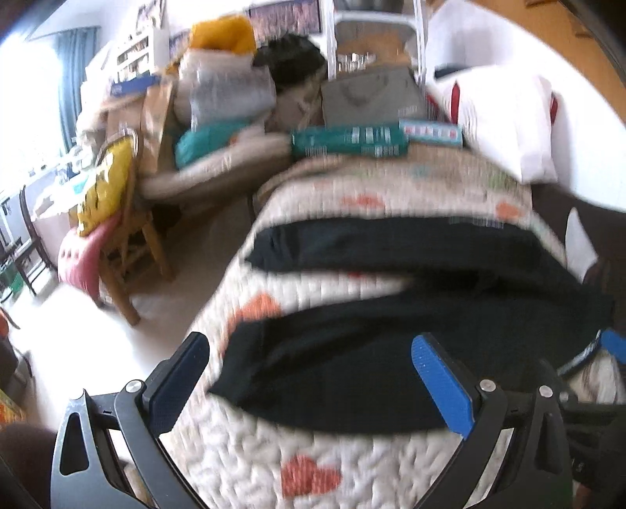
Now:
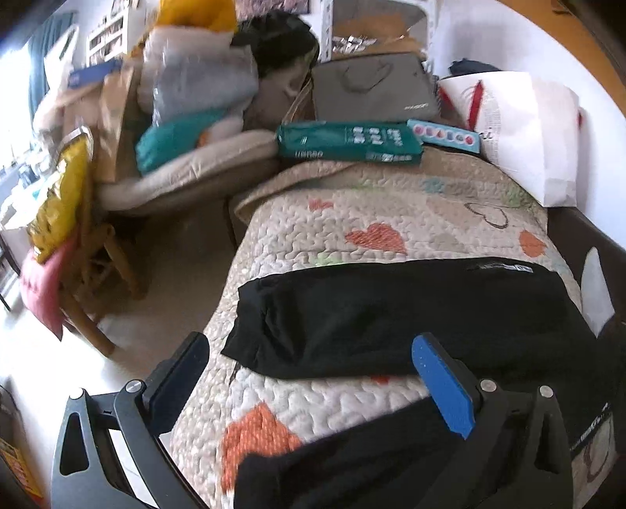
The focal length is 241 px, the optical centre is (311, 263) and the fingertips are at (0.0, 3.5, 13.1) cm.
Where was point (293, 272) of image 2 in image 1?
[295, 219]
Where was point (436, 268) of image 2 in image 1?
[409, 222]
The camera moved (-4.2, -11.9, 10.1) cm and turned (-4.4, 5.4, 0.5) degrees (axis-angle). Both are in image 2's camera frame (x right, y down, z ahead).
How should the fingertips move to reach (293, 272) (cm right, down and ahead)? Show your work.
In image 1: (295, 219)
Lens distortion: small
Corrected for the turn = (295, 219) rotated by (4.4, -5.4, -0.5) degrees = (271, 199)
Parallax in y = 199 - 272 = -73 px
Pixels from centre = 199 - 263 = -64 px
Depth = (focal length · move down - pixels from centre · move ahead) / parallax = (241 · (-11.9) - (-64) · 10.1) / (-73) = (-2867.9 - (-646.4)) / (-73) = -2221.5 / (-73) = 30.4 cm
Right of the camera = (x - centre x) · depth / focal length = (293 - 311) · 30.4 / 241 = -2.3 cm
Down from the camera = (y - centre y) · depth / focal length = (272 - 263) · 30.4 / 241 = 1.1 cm
Offset = (right, down, depth) - fingertips = (-2.3, 1.1, 30.4) - (0.0, 3.5, 13.1) = (-2.3, -2.4, 17.3) cm
Would the fingertips close on that exact spot? no
